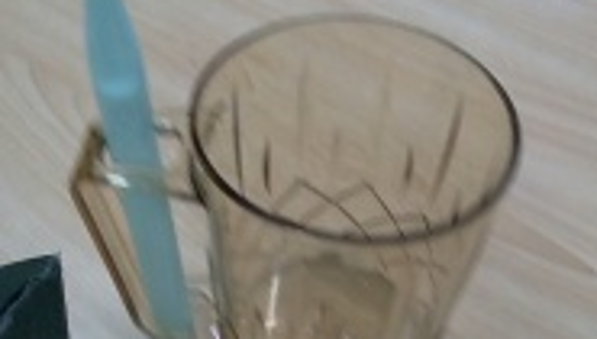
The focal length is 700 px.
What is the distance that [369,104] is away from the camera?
20.7 cm

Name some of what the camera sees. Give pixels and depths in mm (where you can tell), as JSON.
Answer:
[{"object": "amber cut-glass mug", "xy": [350, 217]}, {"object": "light blue toothbrush", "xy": [124, 108], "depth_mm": 167}, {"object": "handle", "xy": [108, 230], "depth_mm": 184}]

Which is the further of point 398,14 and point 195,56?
point 398,14

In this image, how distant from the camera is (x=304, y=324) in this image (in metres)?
0.166

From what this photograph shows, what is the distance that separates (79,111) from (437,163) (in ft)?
0.566

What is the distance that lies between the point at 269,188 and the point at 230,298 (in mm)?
50

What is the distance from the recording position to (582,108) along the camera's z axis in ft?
1.088

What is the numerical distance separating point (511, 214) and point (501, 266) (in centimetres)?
2.8

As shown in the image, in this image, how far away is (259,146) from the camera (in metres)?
0.206

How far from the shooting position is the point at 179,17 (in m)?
0.366

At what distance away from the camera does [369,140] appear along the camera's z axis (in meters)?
0.218

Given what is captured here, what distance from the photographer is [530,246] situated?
0.881 ft

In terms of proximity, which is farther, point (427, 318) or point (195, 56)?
point (195, 56)

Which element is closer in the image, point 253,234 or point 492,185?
point 253,234

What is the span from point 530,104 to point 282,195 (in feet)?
0.517

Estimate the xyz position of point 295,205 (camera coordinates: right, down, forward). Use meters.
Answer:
(-0.001, 0.012, 0.238)

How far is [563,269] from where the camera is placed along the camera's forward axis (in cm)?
26.1

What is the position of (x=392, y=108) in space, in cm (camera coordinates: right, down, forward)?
(2.7, -1.7, 20.5)
